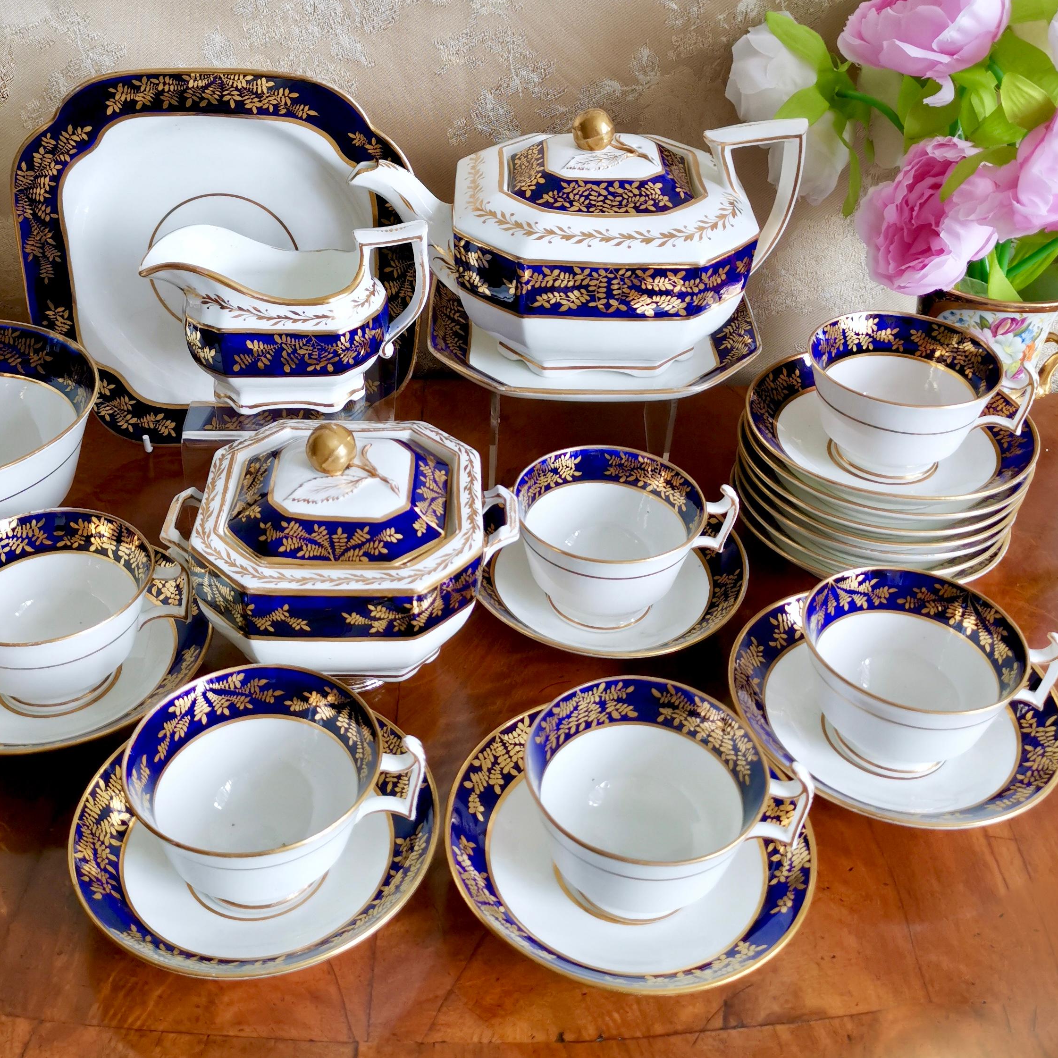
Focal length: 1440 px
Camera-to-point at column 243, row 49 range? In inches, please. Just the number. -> 29.9
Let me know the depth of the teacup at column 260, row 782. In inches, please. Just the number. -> 23.9
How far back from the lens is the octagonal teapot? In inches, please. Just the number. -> 25.7
